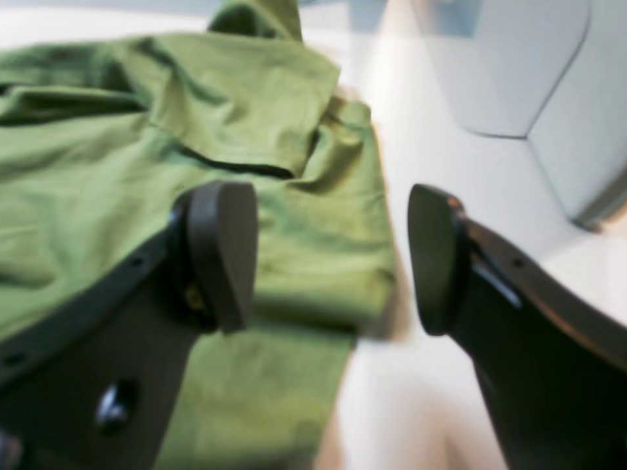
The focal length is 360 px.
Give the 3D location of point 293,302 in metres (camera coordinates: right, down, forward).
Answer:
(-0.010, 0.035, 0.187)

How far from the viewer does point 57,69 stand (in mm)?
308

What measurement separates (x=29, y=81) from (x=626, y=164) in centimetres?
44.0

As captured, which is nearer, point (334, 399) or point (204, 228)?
point (204, 228)

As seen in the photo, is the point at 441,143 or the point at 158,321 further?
the point at 441,143

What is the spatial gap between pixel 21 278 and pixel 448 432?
0.225 metres

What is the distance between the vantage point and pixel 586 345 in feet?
0.174

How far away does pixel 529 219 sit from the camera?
0.248 meters

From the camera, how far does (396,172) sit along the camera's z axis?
27.1cm

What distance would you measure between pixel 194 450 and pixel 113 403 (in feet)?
0.314

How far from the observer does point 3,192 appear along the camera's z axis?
0.232 meters

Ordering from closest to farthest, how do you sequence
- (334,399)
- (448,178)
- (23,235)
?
(334,399), (23,235), (448,178)

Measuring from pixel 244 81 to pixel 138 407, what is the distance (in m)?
0.265

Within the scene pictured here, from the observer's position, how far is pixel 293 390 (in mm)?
165

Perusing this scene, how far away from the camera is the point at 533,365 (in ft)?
0.209

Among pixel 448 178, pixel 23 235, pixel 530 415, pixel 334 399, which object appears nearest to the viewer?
pixel 530 415

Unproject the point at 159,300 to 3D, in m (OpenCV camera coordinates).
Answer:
(-0.034, 0.015, 0.081)

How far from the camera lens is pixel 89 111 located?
0.287 metres

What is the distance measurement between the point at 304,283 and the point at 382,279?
1.68 inches

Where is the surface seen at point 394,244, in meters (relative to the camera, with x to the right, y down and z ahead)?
(0.052, 0.006, 0.226)

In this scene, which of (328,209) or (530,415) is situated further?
(328,209)

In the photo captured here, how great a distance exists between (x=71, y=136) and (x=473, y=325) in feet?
0.976

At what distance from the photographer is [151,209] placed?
0.228 metres
